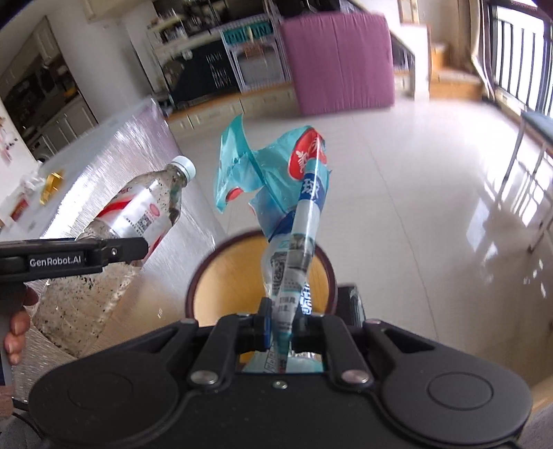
Is the tiled floor @ [415, 190] at less than 270cm from the camera? Write 1 for yes and 0 for no. 1
85cm — is the spot at [298, 38] closer than that to the camera? Write 1 for yes and 0 for no. 0
Could you tell me how far apart the spot at [255, 67] and the tiled floor @ [415, 190] really are? Answer in a sentence. Going straight from the spot at [255, 67] to the tiled floor @ [415, 190] covers 139.7cm.
I want the one farther from the camera, the spot at [89, 180] or the spot at [226, 151]. Answer in a sentence. Of the spot at [89, 180] and the spot at [226, 151], the one with the larger depth is the spot at [89, 180].
